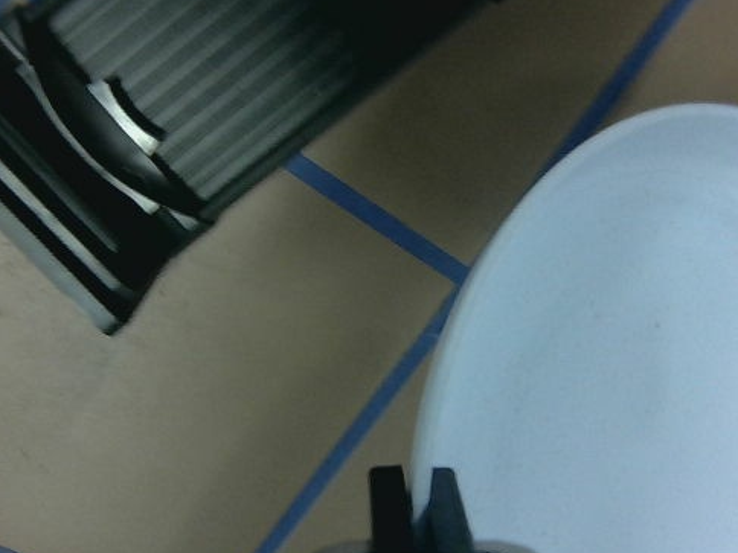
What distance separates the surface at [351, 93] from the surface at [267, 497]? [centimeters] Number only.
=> 20.3
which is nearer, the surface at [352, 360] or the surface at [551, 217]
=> surface at [551, 217]
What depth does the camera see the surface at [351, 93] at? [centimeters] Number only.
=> 29.9
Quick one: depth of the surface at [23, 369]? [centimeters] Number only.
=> 31.9
